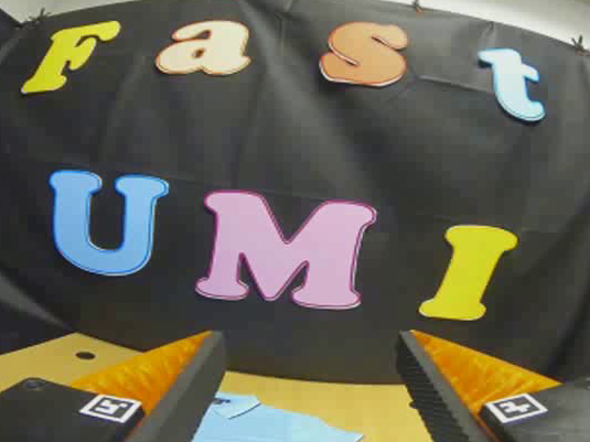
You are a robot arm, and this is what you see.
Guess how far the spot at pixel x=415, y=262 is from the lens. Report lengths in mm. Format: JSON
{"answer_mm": 744}
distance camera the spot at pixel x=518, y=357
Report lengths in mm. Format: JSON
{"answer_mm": 723}
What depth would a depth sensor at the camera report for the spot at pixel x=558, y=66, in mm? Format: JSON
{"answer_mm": 676}
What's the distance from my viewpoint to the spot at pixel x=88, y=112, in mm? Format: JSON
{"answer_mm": 730}
